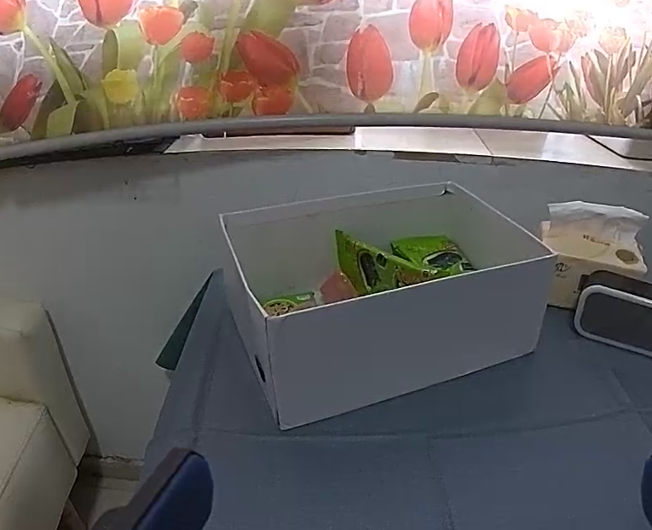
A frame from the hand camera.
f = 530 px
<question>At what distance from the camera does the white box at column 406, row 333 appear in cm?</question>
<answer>44.2 centimetres</answer>
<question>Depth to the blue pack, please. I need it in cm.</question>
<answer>no blue pack in view</answer>
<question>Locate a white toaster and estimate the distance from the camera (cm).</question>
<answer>not in the image</answer>
